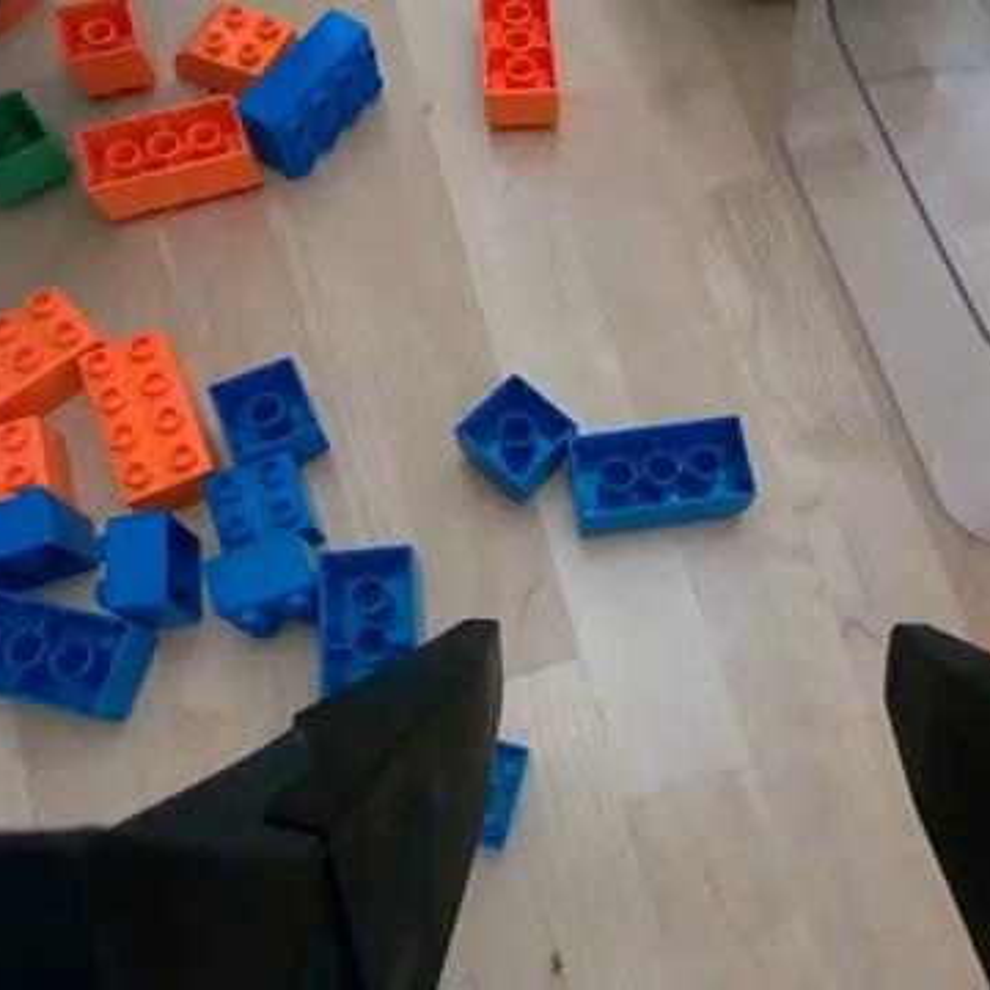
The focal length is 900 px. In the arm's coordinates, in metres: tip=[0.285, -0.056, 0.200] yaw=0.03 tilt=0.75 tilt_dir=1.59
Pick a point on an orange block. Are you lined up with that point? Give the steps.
Orange block: at (160, 455)
Going straight down, the gripper lands at: (642, 794)
Offset right in the picture: about -0.171 m
Offset up in the picture: about 0.109 m
Picture right, in the arm's axes = (cos(yaw), sin(yaw)) = (cos(0.03), sin(0.03)) = (1.000, 0.030)
Picture up, in the arm's axes = (-sin(yaw), cos(yaw)) = (-0.030, 1.000)
Move = offset right * picture right + offset up * picture up = -0.171 * (1.000, 0.030) + 0.109 * (-0.030, 1.000) = (-0.174, 0.104) m
Target = tip + move = (0.285, -0.056) + (-0.174, 0.104) = (0.111, 0.048) m
Distance to move = sqrt((-0.174)^2 + 0.104^2) = 0.203 m
Lined up (within 0.02 m)? 0.203 >= 0.02, so no
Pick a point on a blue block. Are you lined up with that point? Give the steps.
Blue block: at (31, 650)
Going straight down, the gripper lands at: (642, 794)
Offset right in the picture: about -0.202 m
Offset up in the picture: about 0.040 m
Picture right, in the arm's axes = (cos(yaw), sin(yaw)) = (cos(0.03), sin(0.03)) = (1.000, 0.030)
Picture up, in the arm's axes = (-sin(yaw), cos(yaw)) = (-0.030, 1.000)
Move = offset right * picture right + offset up * picture up = -0.202 * (1.000, 0.030) + 0.040 * (-0.030, 1.000) = (-0.203, 0.034) m
Target = tip + move = (0.285, -0.056) + (-0.203, 0.034) = (0.082, -0.022) m
Distance to move = sqrt((-0.203)^2 + 0.034^2) = 0.206 m
Lined up (within 0.02 m)? 0.206 >= 0.02, so no
